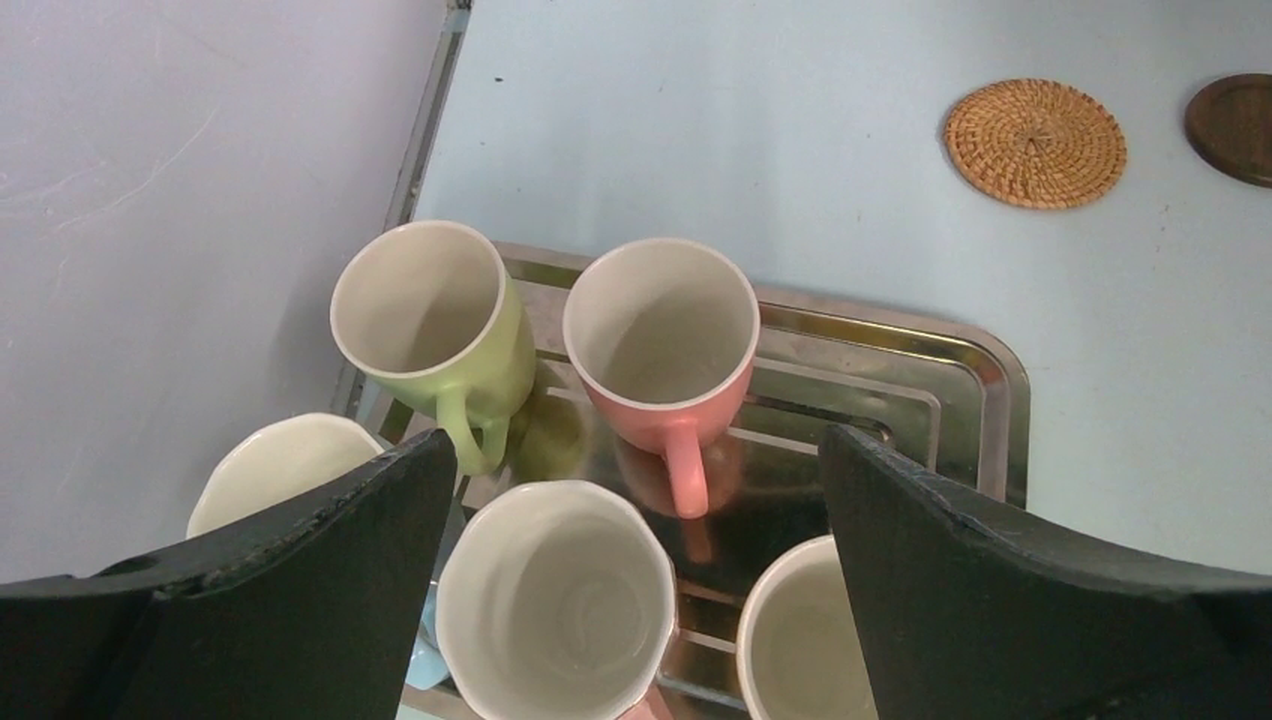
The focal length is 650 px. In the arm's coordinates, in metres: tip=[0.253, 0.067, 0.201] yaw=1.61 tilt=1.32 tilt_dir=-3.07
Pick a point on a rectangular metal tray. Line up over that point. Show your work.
Rectangular metal tray: at (908, 375)
Spot straight below the gripper: (686, 568)
Error right in the picture ≈ 0.126 m
Error up in the picture ≈ 0.098 m
Picture right, in the arm's axes = (cos(yaw), sin(yaw)) = (cos(1.61), sin(1.61)) = (-0.039, 0.999)
Picture up, in the arm's axes = (-sin(yaw), cos(yaw)) = (-0.999, -0.039)
Move = error right × picture right + error up × picture up = 0.126 × (-0.039, 0.999) + 0.098 × (-0.999, -0.039) = (-0.103, 0.122) m
New position = tip + move = (0.253, 0.067) + (-0.103, 0.122) = (0.150, 0.189) m
Length of the move = √((-0.103)² + 0.122²) = 0.160 m
Lined up already (within 0.02 m)? 0.160 ≥ 0.02, so no
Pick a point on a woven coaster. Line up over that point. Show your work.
Woven coaster: at (1035, 143)
Spot straight below the gripper: (686, 568)
Error right in the picture ≈ 0.233 m
Error up in the picture ≈ 0.254 m
Picture right, in the arm's axes = (cos(yaw), sin(yaw)) = (cos(1.61), sin(1.61)) = (-0.039, 0.999)
Picture up, in the arm's axes = (-sin(yaw), cos(yaw)) = (-0.999, -0.039)
Move = error right × picture right + error up × picture up = 0.233 × (-0.039, 0.999) + 0.254 × (-0.999, -0.039) = (-0.263, 0.223) m
New position = tip + move = (0.253, 0.067) + (-0.263, 0.223) = (-0.010, 0.290) m
Length of the move = √((-0.263)² + 0.223²) = 0.345 m
Lined up already (within 0.02 m)? 0.345 ≥ 0.02, so no
